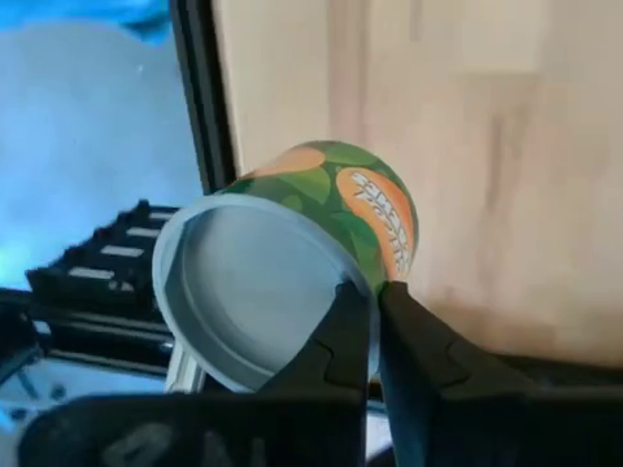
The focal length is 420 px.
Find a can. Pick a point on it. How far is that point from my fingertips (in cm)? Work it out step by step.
Where the fingertips would meet: pixel (378, 306), depth ≈ 10.9 cm
Can: pixel (308, 227), depth ≈ 9.3 cm
Forward = object depth - fingertip depth = 9.3 - 10.9 = -1.6 cm
Right of the fingertips ≈ -1.7 cm
Down from the fingertips ≈ -2.0 cm
Total distance = sqrt(forward^2 + right^2 + down^2) = sqrt((-1.6)^2 + (-1.7)^2 + (-2.0)^2) = 3.1 cm
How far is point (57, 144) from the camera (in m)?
1.20
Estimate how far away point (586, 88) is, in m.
0.23
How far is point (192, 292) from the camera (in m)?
0.12
